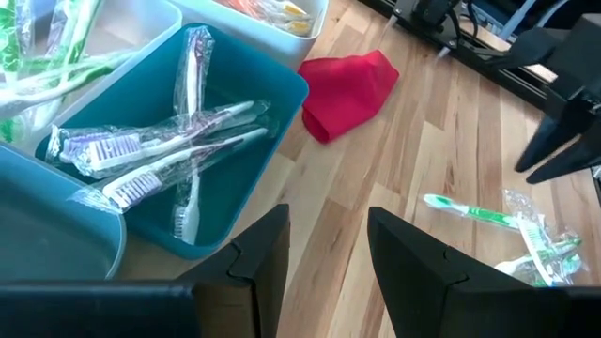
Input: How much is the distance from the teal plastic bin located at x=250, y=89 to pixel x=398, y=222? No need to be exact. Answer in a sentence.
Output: My estimate is 26 centimetres.
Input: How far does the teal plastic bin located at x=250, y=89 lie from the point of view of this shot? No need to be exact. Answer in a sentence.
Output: The depth is 31 centimetres.
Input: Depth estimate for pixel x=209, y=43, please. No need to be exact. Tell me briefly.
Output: Approximately 27 centimetres.
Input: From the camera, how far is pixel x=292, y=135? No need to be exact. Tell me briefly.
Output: Maybe 33 centimetres.
